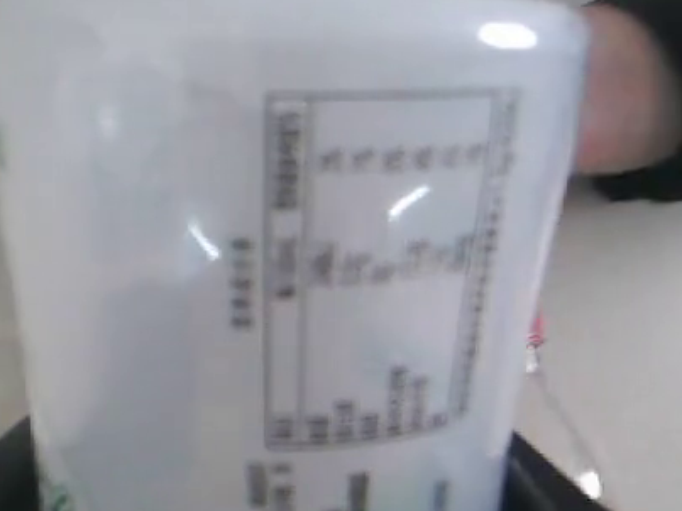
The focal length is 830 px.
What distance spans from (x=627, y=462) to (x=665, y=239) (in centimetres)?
10.6

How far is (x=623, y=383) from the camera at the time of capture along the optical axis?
39.0cm

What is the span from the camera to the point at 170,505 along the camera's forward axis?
7.9 cm

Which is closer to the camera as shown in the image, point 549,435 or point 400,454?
point 400,454

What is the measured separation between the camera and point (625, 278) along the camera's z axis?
401mm

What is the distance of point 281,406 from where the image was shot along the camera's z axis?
0.247 ft

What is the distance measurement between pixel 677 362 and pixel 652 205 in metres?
0.074

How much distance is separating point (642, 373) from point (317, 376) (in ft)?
1.151

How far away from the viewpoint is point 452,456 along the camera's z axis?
85mm

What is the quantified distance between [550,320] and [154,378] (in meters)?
0.330

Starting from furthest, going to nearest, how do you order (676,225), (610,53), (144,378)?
(676,225), (610,53), (144,378)

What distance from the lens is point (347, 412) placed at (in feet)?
0.251

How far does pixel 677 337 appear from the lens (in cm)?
40.4

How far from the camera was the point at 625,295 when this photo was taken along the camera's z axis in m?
0.399

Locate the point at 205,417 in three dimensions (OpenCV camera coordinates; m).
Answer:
(-0.012, 0.015, 0.075)

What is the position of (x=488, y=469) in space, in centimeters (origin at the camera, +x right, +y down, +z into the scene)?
(1.6, 2.3, 9.1)

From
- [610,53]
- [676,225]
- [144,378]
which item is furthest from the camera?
[676,225]

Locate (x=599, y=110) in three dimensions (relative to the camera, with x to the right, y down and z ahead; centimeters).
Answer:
(9.2, -5.2, 31.1)

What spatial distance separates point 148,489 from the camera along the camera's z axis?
78 mm

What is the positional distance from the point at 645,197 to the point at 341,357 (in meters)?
0.332
